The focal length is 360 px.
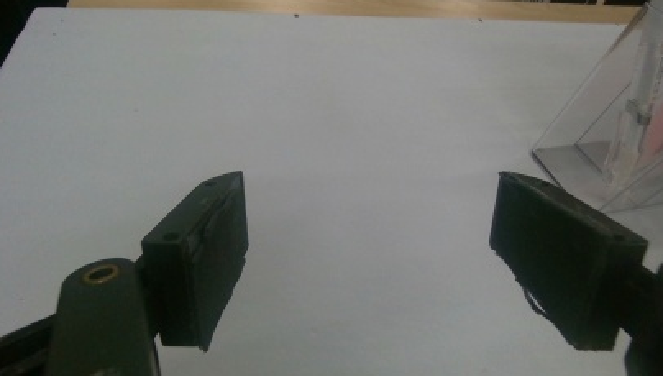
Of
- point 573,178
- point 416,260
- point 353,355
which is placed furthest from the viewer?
point 573,178

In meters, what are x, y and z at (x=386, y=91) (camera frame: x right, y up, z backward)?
(0.042, 0.074, -0.272)

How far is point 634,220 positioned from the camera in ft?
0.719

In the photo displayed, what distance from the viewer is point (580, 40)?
1.284 feet

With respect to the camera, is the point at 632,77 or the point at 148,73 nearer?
the point at 632,77

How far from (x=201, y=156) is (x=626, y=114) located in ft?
0.774

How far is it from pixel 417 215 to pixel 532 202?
11.1cm

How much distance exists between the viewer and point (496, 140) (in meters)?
0.253

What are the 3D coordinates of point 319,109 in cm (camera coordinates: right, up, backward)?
(-0.8, 5.4, -24.5)

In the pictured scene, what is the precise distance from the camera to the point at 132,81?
0.236 meters

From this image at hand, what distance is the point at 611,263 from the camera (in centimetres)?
6.8

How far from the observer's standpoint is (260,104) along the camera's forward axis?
0.786 feet

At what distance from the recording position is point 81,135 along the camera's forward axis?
0.200m

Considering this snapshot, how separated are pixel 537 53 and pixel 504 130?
15.2cm

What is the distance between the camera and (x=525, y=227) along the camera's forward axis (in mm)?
90

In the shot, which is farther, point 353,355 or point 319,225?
point 319,225

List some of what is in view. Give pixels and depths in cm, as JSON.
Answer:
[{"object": "organizer", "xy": [598, 146], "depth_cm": 22.0}]

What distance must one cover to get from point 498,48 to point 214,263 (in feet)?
1.196
